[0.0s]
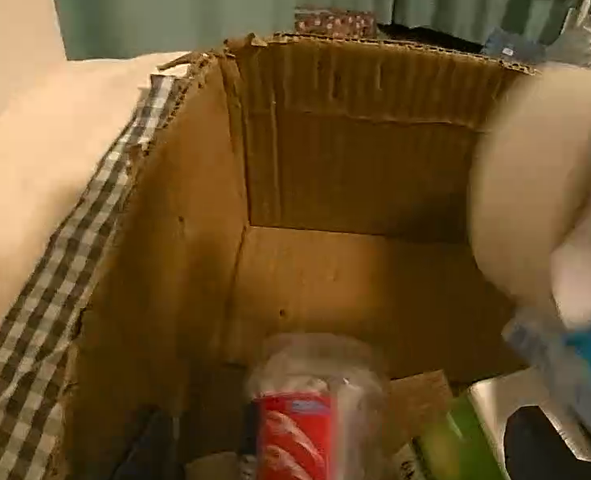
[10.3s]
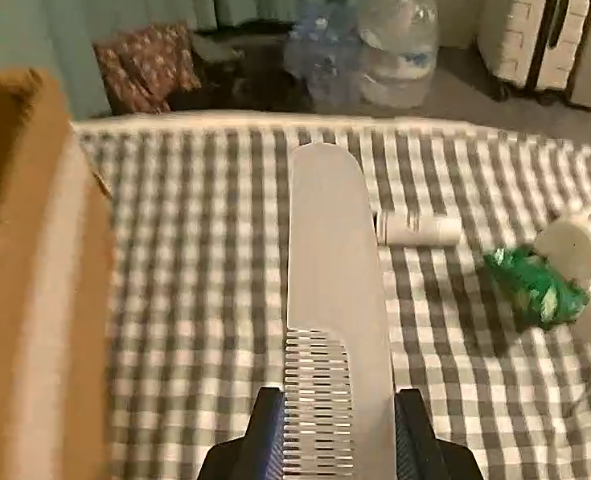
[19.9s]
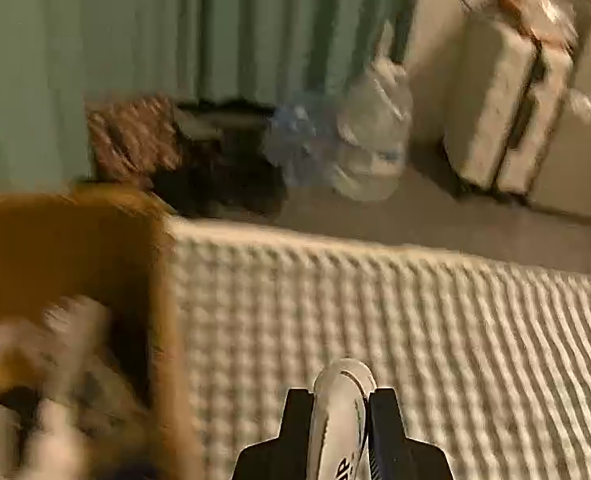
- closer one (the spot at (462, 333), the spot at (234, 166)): The spot at (462, 333).
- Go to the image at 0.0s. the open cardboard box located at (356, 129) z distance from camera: 251 mm.
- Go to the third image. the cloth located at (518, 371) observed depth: 384 mm.
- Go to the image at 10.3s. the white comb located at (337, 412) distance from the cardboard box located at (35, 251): 143 mm.
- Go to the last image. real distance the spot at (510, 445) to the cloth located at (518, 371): 76 mm.
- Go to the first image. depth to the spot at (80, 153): 374 mm.
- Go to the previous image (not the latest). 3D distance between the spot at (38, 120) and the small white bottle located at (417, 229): 231 mm.
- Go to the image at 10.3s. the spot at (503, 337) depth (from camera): 270 mm.
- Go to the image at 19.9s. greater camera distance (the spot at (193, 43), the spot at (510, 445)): The spot at (193, 43).
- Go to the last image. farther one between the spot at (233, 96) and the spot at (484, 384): The spot at (233, 96).
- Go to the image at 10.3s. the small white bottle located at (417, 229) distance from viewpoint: 312 mm.
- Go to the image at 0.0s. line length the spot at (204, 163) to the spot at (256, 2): 783 mm.
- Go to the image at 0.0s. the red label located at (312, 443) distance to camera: 167 mm.
